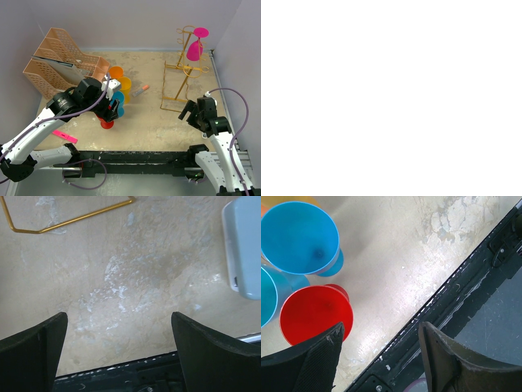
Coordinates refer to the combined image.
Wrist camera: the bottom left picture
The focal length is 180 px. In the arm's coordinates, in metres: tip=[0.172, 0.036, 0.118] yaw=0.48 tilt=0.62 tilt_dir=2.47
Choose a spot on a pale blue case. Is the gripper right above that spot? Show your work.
Pale blue case: pixel (249, 245)
Where the gripper would land: (142, 281)
Gap right in the picture ≈ 0.110 m
Gap up in the picture ≈ 0.055 m
Picture right, in the arm's axes = (cos(yaw), sin(yaw)) = (cos(0.48), sin(0.48)) = (0.887, 0.462)
Picture up, in the arm's axes = (-sin(yaw), cos(yaw)) = (-0.462, 0.887)
Move = gap right × picture right + gap up × picture up = 0.110 × (0.887, 0.462) + 0.055 × (-0.462, 0.887) = (0.072, 0.100) m
Target = tip + move = (0.172, 0.036) + (0.072, 0.100) = (0.244, 0.136) m
Length of the move = √(0.072² + 0.100²) = 0.123 m
Lined up (within 0.02 m)? 0.123 ≥ 0.02, so no
